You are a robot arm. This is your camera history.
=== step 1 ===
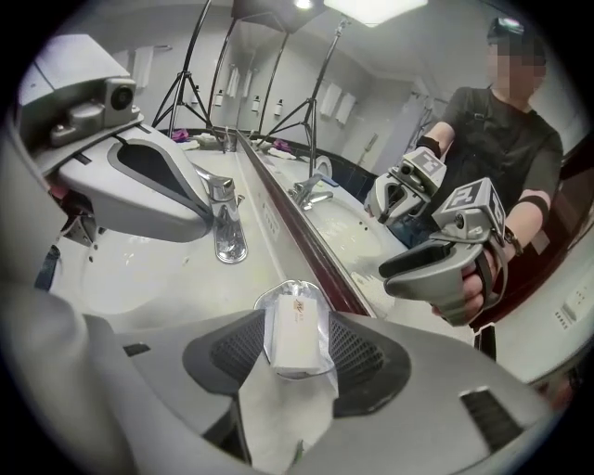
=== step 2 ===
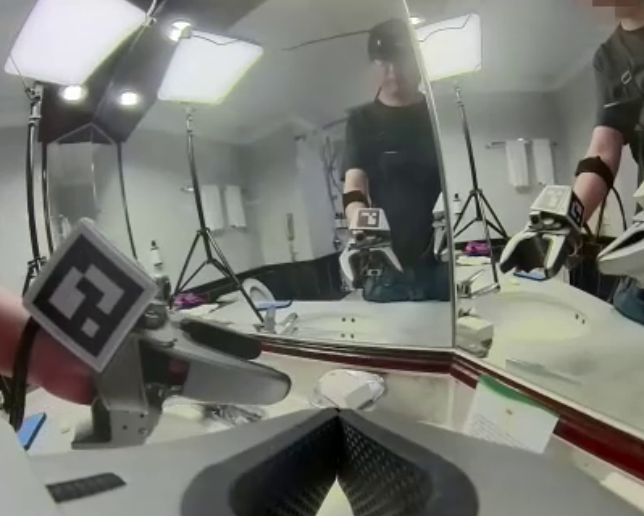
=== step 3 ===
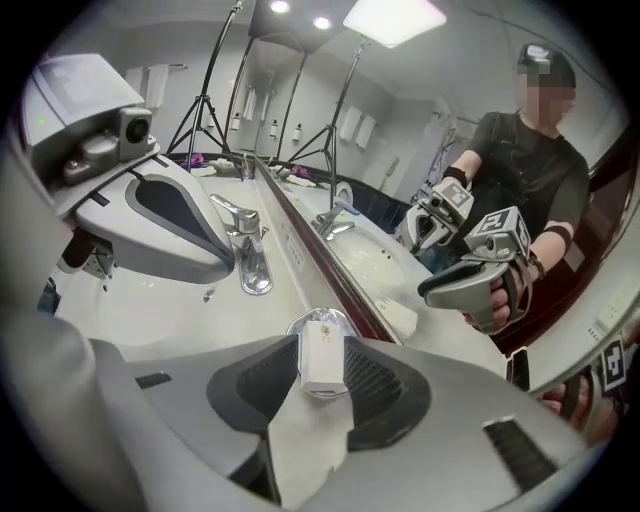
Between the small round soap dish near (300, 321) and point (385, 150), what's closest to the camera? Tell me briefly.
The small round soap dish near (300, 321) is nearer.

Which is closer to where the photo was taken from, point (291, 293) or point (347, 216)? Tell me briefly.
It's point (291, 293).

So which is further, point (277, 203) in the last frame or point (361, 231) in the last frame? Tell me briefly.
Point (361, 231) in the last frame, by depth.

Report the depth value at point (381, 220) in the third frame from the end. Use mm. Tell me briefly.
Roughly 202 millimetres.

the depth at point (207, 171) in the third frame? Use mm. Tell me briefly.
754 millimetres from the camera.

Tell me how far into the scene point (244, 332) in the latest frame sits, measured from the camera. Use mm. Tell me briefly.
I'd say 221 millimetres.

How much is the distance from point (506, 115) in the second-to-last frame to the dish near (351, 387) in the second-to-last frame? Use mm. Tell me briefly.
It comes to 2312 millimetres.

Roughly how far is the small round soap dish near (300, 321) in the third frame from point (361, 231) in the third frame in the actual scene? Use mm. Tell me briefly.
About 643 millimetres apart.

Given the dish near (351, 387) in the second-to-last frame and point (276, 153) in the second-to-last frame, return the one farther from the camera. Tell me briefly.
Point (276, 153) in the second-to-last frame sits farther back.

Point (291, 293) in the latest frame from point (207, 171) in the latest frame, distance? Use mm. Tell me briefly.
It comes to 1041 millimetres.

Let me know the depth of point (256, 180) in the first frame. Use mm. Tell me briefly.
Somewhere near 375 millimetres.

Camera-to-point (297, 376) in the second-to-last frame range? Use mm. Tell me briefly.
425 millimetres from the camera.

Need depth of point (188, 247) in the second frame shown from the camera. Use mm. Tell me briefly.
It's about 1695 millimetres away.

